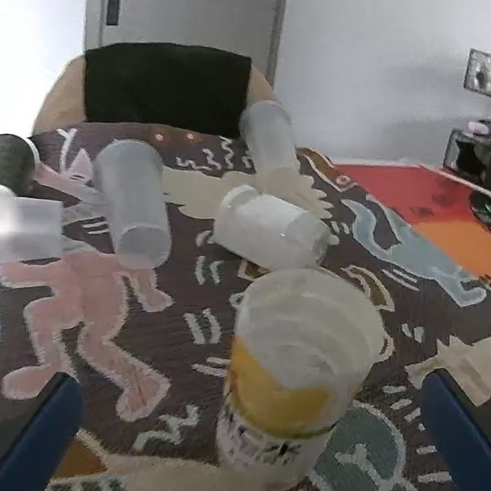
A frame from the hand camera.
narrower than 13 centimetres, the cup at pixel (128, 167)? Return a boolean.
true
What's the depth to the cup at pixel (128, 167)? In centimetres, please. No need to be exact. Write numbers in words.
forty-four centimetres
